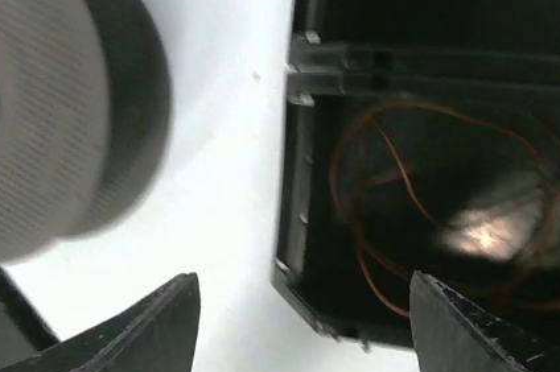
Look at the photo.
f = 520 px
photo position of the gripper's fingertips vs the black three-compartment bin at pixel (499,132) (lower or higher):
lower
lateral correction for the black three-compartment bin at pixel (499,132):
right
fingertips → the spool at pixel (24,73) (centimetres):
21.8
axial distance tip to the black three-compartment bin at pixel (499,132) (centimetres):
12.8
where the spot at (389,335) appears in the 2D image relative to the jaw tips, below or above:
below
